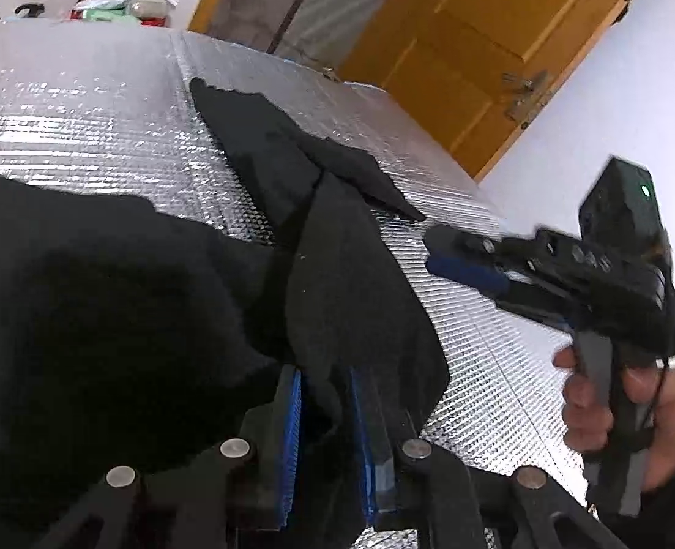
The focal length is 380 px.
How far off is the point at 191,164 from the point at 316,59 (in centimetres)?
168.5

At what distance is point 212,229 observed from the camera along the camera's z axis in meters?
0.207

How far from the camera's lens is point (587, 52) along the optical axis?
744 millimetres

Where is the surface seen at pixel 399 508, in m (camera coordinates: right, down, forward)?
(0.013, 0.048, 0.067)

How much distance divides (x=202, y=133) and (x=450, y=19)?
1.311m

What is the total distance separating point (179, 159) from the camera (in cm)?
25.5

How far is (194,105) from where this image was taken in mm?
313

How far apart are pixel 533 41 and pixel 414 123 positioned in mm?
639

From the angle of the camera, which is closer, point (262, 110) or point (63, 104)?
point (63, 104)

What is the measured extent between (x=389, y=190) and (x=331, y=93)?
10.46 inches

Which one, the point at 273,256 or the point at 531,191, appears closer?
the point at 273,256

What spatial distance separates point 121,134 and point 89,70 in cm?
12.7

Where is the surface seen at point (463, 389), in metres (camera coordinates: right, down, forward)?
(0.095, 0.086, 0.263)

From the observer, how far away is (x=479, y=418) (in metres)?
0.253

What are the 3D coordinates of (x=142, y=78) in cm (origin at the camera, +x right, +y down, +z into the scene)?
(-19.6, -19.8, 30.5)

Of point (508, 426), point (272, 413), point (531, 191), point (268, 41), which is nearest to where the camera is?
point (272, 413)

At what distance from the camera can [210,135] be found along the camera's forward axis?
0.294 metres

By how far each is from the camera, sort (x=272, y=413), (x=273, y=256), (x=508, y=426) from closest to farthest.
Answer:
(x=272, y=413)
(x=273, y=256)
(x=508, y=426)

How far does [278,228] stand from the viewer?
25.2 centimetres

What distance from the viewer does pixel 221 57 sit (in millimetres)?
432

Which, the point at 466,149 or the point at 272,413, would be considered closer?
the point at 272,413

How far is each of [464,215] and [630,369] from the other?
1.140ft

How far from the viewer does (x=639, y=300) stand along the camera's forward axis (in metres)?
0.130
